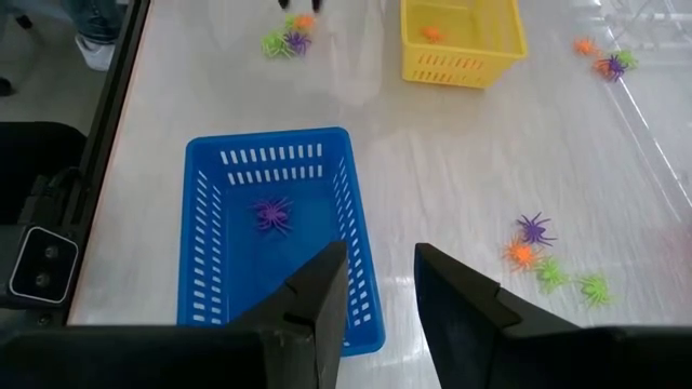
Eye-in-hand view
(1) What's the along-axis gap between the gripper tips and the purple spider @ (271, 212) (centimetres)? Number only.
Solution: 16.0
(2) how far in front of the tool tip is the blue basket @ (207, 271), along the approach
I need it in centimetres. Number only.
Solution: 10.2
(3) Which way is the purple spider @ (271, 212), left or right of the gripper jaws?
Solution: left
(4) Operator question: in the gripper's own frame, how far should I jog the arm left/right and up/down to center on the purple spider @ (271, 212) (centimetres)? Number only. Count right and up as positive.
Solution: -7.5, -5.5
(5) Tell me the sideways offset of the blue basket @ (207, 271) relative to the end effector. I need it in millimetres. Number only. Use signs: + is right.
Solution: -107
